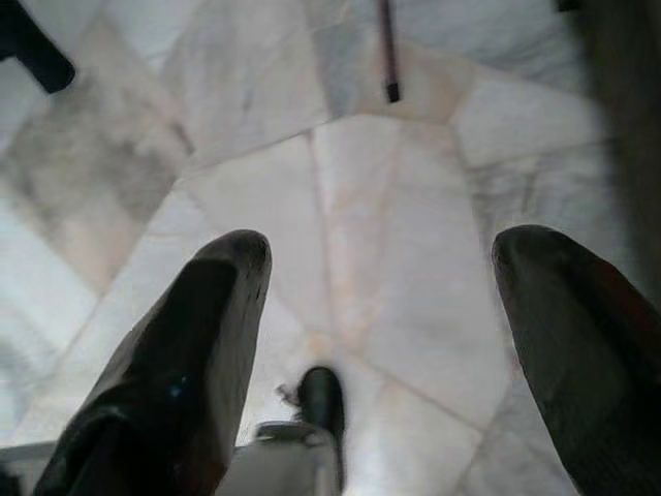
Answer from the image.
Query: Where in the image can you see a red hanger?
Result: Not in view.
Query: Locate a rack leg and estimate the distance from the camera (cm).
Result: [388, 61], 65.0 centimeters
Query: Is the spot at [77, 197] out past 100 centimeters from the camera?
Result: No.
